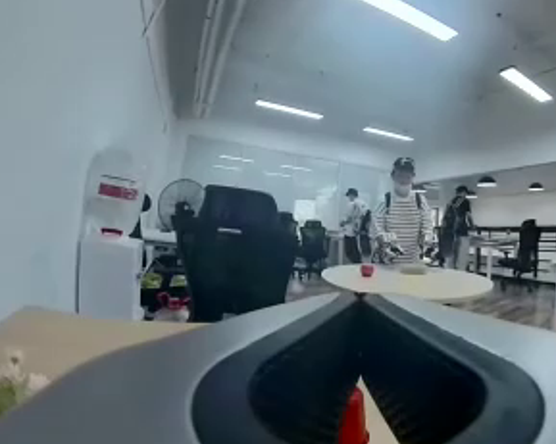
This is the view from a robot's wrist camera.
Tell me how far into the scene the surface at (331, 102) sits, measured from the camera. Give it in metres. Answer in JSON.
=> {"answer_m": 5.61}
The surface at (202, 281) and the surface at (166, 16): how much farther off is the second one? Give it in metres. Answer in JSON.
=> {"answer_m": 0.90}
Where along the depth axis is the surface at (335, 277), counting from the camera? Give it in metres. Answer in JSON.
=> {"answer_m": 1.63}
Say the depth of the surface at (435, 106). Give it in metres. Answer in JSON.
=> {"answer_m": 5.16}
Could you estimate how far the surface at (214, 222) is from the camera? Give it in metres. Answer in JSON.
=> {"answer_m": 1.23}
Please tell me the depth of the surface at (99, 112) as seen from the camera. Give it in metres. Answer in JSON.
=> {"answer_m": 1.39}
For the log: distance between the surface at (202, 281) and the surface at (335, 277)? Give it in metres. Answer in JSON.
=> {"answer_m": 0.71}
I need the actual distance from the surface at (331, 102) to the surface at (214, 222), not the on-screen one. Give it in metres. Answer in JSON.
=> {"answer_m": 5.19}
